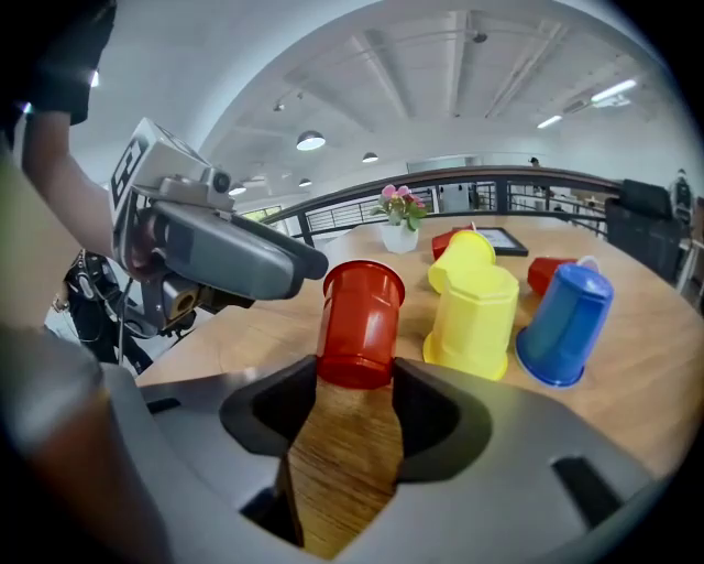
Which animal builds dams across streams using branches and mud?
The beaver builds dams from branches and mud.
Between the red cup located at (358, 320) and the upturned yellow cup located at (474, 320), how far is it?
7.0 cm
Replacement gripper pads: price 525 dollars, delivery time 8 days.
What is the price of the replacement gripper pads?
The replacement gripper pads are priced at 525 dollars.
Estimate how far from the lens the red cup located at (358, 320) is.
The depth is 9.9 cm.
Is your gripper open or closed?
It is partly open.
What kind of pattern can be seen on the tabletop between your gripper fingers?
The tabletop shows a brown wood-grain pattern.
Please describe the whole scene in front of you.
A wooden table in a bright, white-ceilinged indoor space holds red, yellow and blue plastic cups, along with a small potted plant with pink flowers. A person's arm is at the left beside another gripper-like device, and a dark railing runs behind the table.
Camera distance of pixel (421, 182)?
It's 74.2 cm away.
